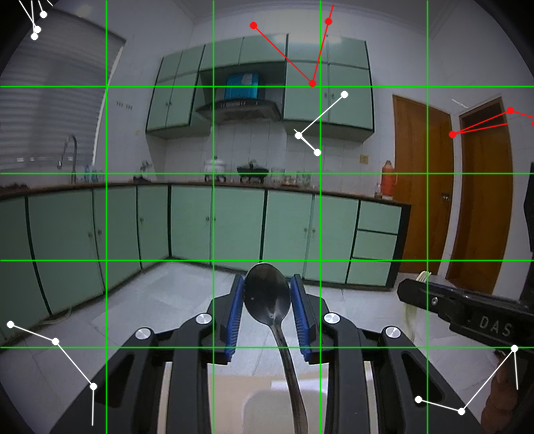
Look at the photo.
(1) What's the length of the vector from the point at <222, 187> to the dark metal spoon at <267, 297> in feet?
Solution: Roughly 5.3 ft.
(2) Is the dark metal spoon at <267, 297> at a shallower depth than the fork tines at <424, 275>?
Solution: yes
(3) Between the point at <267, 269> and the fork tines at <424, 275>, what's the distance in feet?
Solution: They're about 0.6 ft apart.
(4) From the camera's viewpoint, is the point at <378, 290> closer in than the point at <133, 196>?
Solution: no
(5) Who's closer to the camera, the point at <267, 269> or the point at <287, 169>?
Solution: The closer one is the point at <267, 269>.
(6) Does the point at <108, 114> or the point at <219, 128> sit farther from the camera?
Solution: I think the point at <219, 128>.
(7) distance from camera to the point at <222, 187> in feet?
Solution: It's roughly 5.4 ft from the lens.
